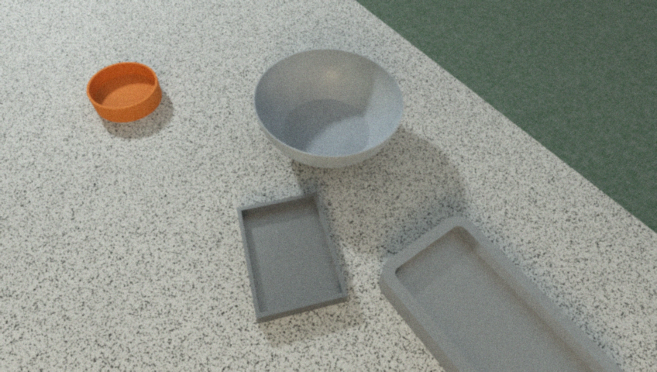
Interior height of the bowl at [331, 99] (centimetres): 4.1
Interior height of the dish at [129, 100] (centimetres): 1.4
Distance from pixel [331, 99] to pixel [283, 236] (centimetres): 15.4
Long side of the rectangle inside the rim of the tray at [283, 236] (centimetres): 8.6
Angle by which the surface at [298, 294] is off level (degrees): 0
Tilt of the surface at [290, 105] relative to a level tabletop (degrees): 43
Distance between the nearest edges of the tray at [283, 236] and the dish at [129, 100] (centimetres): 14.6
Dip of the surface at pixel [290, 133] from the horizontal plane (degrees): 0
